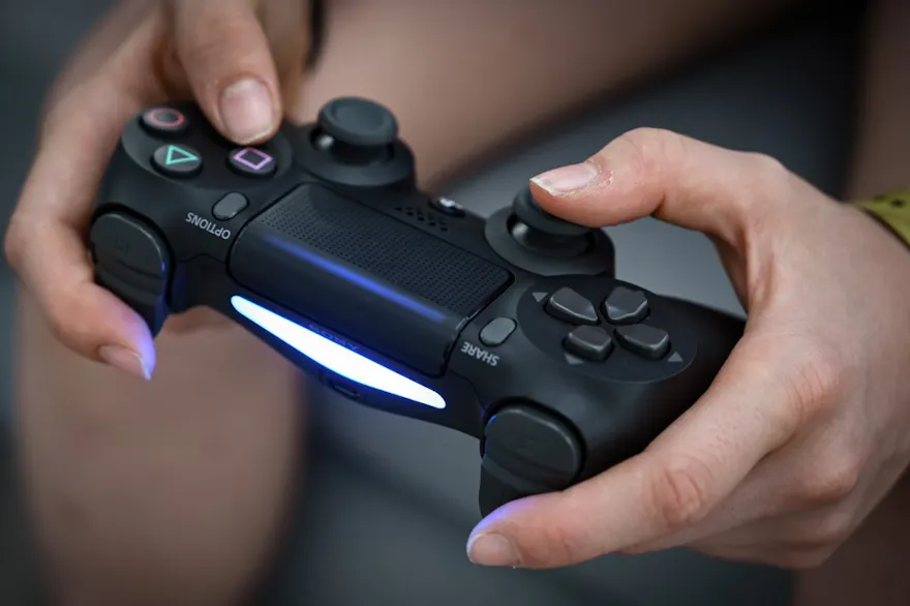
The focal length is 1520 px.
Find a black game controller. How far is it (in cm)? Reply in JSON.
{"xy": [405, 289], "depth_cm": 35.0}
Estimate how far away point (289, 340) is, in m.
0.37
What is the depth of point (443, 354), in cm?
34.2
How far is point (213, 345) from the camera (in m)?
0.50
